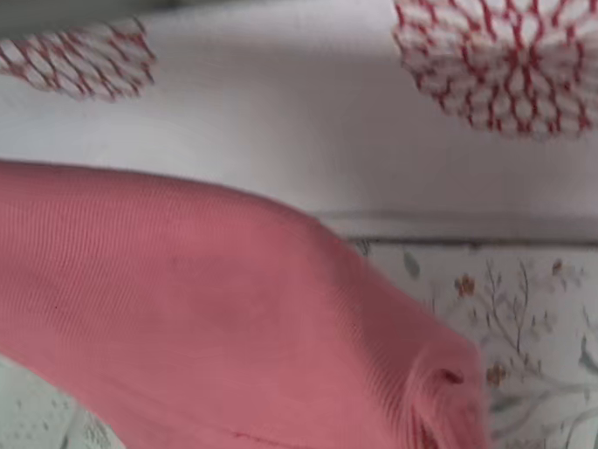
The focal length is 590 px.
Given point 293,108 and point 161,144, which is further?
point 161,144

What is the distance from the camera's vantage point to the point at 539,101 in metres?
0.38

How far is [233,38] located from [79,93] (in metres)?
0.20

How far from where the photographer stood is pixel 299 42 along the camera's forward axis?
1.360 ft

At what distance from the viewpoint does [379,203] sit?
1.905 ft

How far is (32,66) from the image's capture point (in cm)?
55.9

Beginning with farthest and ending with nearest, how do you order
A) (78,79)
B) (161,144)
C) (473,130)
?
(161,144)
(78,79)
(473,130)

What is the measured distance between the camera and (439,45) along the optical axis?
368mm

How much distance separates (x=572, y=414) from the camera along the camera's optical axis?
15.54 inches

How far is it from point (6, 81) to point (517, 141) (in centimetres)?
44.5

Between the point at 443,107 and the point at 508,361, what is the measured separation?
0.19 m

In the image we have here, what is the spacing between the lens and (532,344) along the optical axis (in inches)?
17.00

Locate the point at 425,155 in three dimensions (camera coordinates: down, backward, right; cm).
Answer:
(-5.5, -48.4, 10.7)

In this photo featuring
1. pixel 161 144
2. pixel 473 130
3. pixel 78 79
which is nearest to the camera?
pixel 473 130

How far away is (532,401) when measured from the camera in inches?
16.35

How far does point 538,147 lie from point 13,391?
0.48 meters

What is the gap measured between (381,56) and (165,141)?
0.27 m

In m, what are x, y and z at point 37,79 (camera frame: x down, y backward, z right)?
(-0.118, -0.578, -0.210)

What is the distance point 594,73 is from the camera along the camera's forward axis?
1.107 feet

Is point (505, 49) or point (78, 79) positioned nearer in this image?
point (505, 49)

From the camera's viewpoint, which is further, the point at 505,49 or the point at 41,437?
the point at 41,437

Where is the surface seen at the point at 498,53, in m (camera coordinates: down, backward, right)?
(-0.103, -0.354, 0.128)

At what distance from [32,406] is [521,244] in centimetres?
45.3
